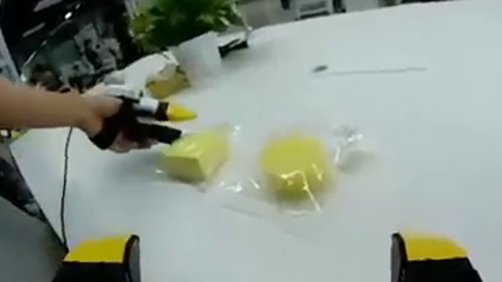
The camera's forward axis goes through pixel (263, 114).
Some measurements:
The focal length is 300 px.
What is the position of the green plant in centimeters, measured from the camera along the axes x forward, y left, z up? (84.8, 21.8, 29.7)
